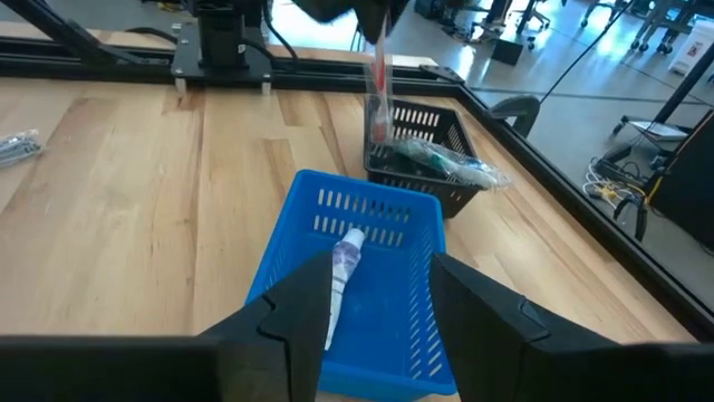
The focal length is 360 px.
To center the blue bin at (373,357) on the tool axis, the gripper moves 0.2 cm right and 12.0 cm down.
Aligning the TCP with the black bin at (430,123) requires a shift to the right.
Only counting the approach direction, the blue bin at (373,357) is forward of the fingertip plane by 8.8 cm.
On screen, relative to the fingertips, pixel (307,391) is lower.
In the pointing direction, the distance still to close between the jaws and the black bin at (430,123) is 35.0 cm.
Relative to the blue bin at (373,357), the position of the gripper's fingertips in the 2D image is higher.
